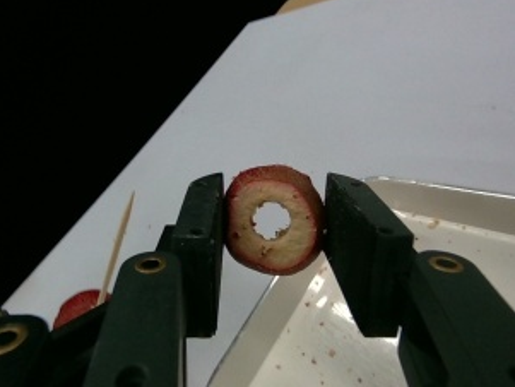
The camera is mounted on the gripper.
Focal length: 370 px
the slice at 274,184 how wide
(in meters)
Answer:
0.021 metres.
